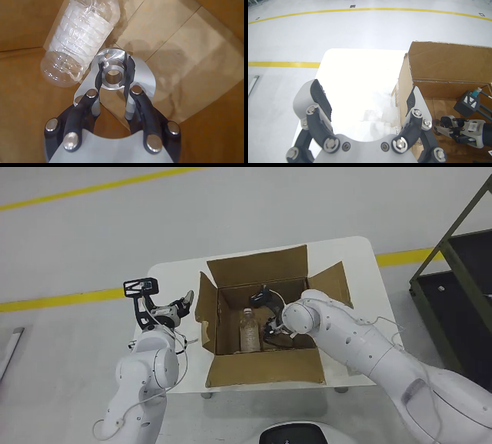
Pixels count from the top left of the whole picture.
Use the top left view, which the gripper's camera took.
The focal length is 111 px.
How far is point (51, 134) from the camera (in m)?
0.062
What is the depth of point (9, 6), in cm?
12.7
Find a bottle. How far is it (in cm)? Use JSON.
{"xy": [82, 24], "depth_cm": 14.5}
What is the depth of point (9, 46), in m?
0.166
